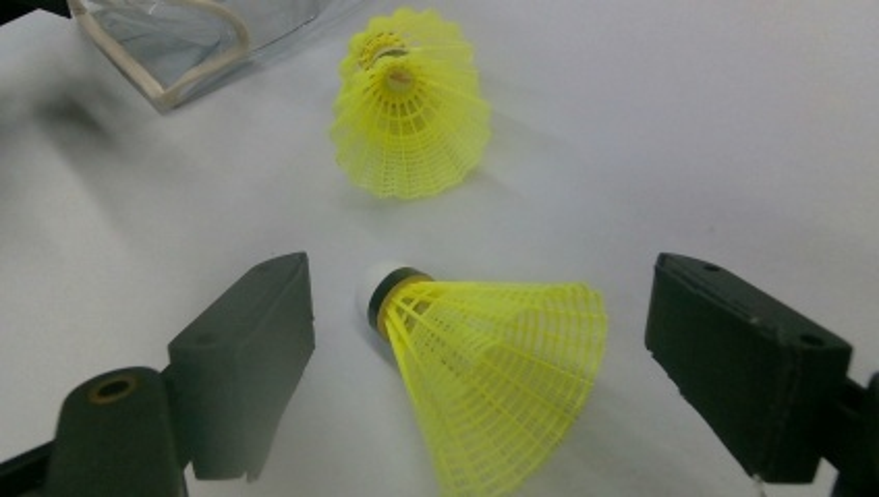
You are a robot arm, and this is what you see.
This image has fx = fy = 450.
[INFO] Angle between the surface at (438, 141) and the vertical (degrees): 68
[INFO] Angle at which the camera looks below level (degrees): 55
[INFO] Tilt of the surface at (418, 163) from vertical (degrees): 80
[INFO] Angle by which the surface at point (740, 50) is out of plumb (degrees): 90
